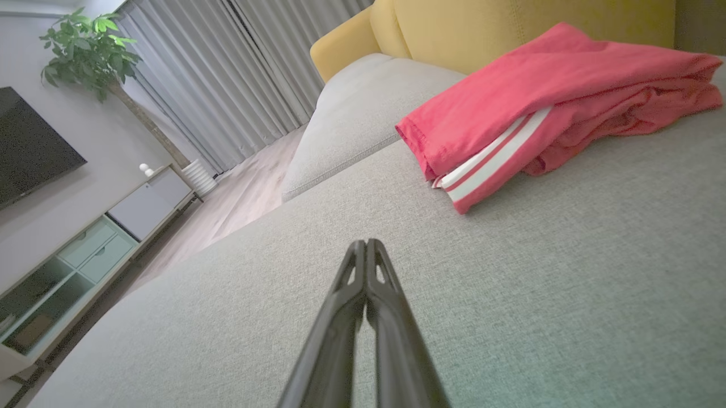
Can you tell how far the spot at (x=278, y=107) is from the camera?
349.7 centimeters.

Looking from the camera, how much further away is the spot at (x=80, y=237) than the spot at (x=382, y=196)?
147.1 centimeters.

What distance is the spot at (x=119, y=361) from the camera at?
32.7 centimeters.

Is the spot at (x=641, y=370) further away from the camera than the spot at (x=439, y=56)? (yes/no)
No.

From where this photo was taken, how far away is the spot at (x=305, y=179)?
64.7 centimeters.

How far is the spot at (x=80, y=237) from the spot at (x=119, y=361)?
213.7 centimeters.

